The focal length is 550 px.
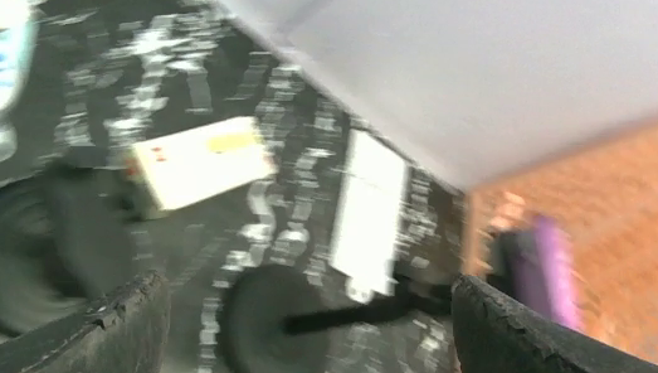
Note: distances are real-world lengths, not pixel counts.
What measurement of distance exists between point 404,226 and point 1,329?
428mm

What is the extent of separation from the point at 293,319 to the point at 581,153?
412 mm

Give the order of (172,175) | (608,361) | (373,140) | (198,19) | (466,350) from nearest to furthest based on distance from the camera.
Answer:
(608,361) < (466,350) < (172,175) < (198,19) < (373,140)

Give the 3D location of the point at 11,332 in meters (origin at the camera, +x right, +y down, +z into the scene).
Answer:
(-0.197, 0.090, 0.326)

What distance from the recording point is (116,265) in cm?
37.9

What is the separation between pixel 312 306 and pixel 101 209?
201mm

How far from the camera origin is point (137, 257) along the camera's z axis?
16.01 inches

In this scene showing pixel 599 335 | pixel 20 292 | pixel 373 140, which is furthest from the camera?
pixel 599 335

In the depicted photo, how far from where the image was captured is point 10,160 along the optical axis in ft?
1.204

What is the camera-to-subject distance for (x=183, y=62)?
0.493 m

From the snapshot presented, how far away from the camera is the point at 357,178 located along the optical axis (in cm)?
60.0

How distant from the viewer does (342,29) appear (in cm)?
56.0

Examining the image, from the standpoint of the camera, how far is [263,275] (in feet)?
1.524

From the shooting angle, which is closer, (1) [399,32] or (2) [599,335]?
(1) [399,32]

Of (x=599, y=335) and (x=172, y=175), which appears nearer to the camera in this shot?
(x=172, y=175)

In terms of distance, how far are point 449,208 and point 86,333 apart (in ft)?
2.124

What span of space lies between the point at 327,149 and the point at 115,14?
243 mm

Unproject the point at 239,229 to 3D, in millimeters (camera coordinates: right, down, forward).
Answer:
(-79, 39, 478)

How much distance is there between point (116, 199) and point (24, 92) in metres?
0.099

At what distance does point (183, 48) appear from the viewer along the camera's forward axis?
49.7 cm

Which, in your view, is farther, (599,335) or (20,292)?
(599,335)

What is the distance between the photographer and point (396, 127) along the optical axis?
25.90 inches

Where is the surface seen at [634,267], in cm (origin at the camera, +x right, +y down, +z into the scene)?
(41.2, 11.0, 73.2)
